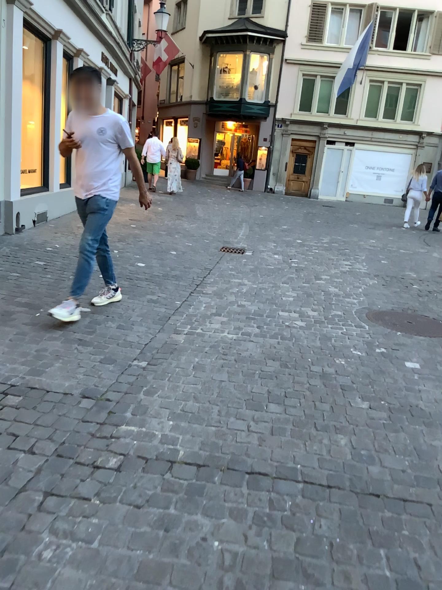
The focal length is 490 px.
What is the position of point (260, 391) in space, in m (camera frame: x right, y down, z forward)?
(0.22, 0.58, 2.74)

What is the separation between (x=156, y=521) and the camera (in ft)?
5.56

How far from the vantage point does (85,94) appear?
3.27m

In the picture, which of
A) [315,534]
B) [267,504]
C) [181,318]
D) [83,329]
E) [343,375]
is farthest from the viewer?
[181,318]

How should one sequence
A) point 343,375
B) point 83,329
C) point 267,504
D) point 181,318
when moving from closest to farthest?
1. point 267,504
2. point 343,375
3. point 83,329
4. point 181,318

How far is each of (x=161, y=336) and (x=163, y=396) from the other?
898 millimetres

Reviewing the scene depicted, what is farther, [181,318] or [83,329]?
[181,318]

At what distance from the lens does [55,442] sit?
2098 mm

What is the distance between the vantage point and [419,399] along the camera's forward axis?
2.80 meters

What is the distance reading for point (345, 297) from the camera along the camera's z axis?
15.8 ft

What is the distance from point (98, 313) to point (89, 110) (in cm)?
147

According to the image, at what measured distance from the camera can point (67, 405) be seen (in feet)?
7.87

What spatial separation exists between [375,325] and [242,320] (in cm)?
114

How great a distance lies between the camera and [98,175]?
345 cm

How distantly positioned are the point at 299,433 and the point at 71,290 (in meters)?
2.05

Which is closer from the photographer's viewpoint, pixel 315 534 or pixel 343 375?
pixel 315 534

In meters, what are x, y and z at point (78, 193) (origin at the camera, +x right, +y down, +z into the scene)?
(-1.02, -0.68, 3.50)

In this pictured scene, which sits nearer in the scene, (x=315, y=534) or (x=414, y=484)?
(x=315, y=534)

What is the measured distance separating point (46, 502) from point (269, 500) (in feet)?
2.67

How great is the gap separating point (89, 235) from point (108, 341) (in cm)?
79

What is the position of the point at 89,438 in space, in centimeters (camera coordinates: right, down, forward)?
(-58, 66, 216)

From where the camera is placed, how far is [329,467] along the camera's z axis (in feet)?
6.80

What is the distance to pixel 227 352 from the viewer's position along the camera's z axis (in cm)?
327
